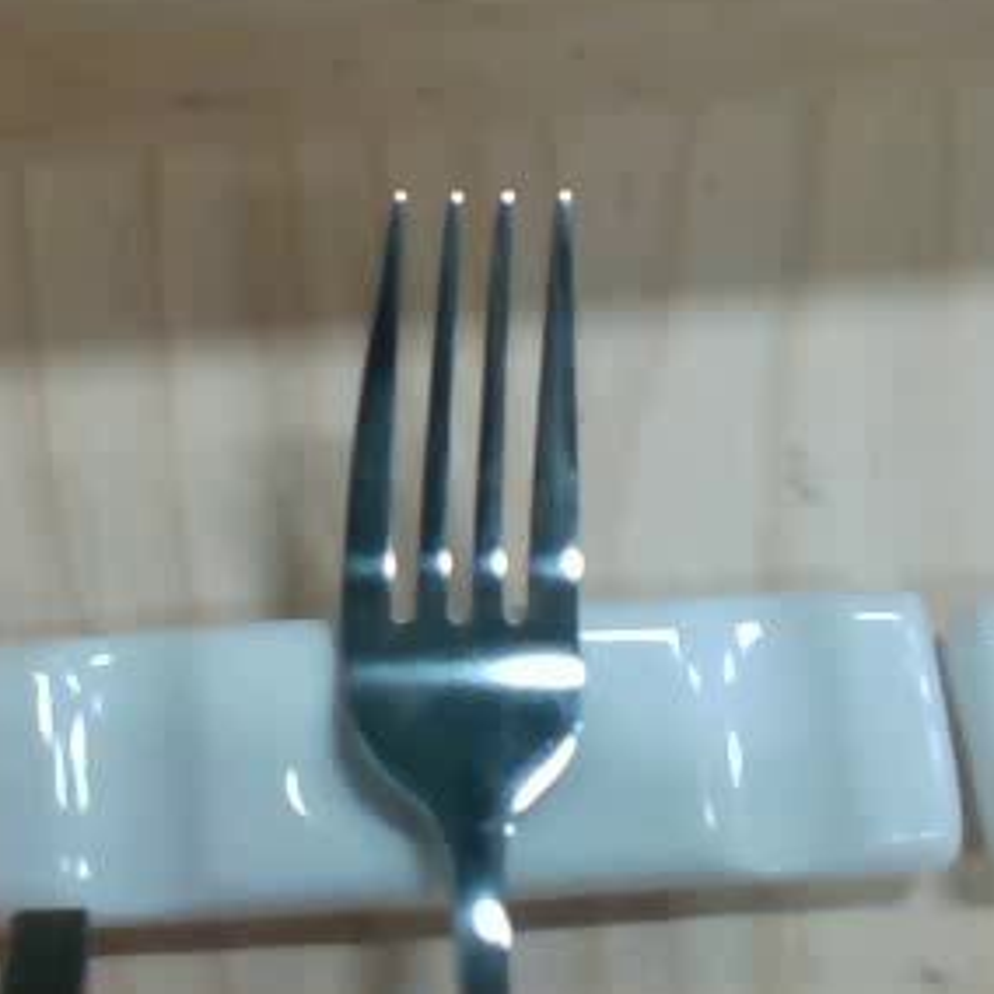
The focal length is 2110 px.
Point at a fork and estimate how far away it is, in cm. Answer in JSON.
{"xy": [460, 705], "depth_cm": 24.1}
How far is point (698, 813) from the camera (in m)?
0.242
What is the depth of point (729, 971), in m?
0.248
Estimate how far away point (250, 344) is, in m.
0.270
